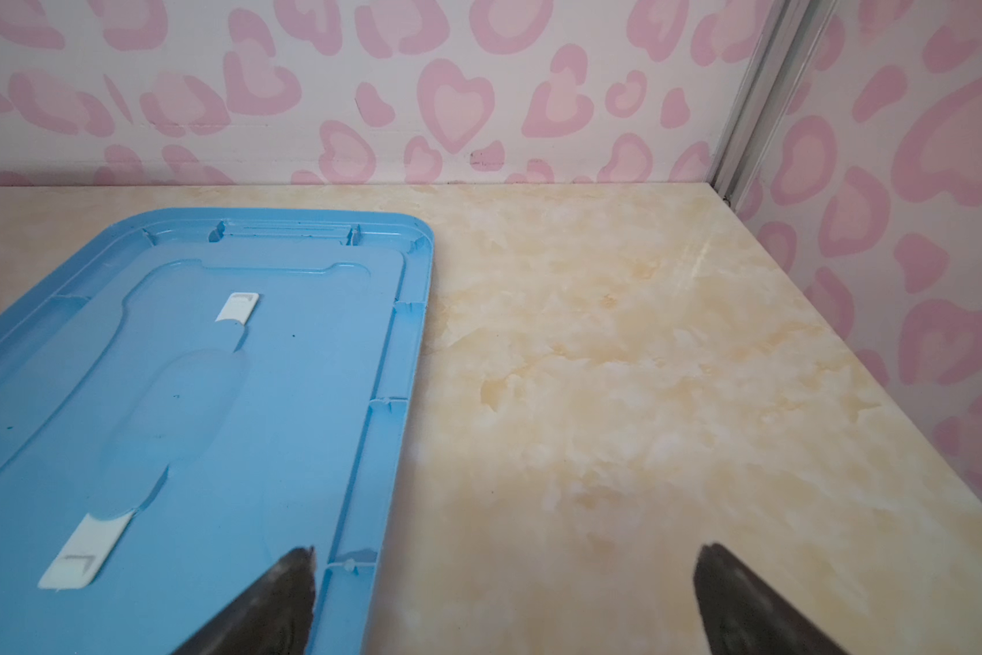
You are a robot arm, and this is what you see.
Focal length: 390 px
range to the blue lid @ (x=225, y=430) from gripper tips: 174 mm
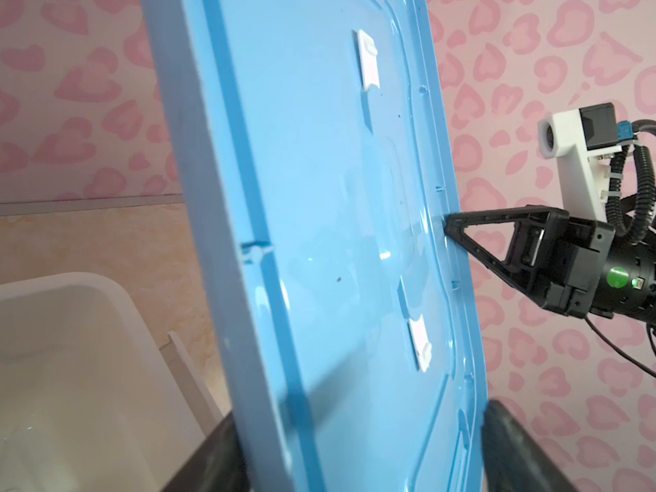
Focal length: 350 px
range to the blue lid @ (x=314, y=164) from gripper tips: 71 mm
